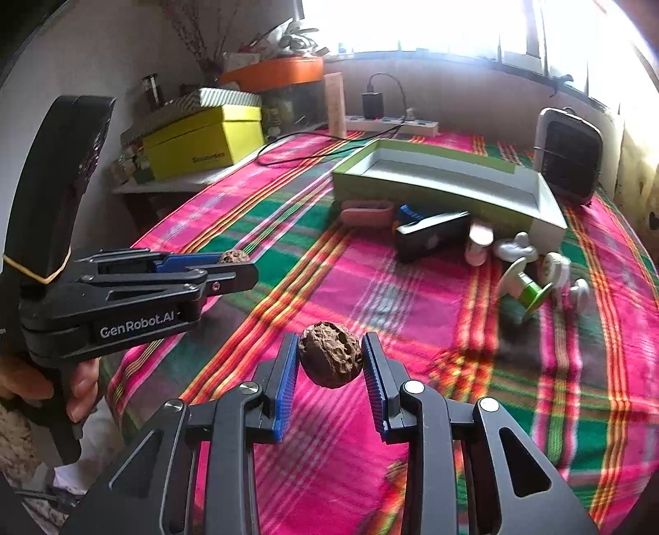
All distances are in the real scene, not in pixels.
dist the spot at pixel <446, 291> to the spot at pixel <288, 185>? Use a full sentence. The straight-line distance between the spot at pixel <446, 291> and the spot at pixel <288, 185> is 0.245 m.
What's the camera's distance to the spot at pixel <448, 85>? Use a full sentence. In this image, the depth of the spot at pixel <448, 85> is roughly 0.457 m.
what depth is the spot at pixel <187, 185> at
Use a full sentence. Along the camera's viewing axis, the spot at pixel <187, 185> is 0.431 m out.
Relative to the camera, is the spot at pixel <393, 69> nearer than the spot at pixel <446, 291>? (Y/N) N
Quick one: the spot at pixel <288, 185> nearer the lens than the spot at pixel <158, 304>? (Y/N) N
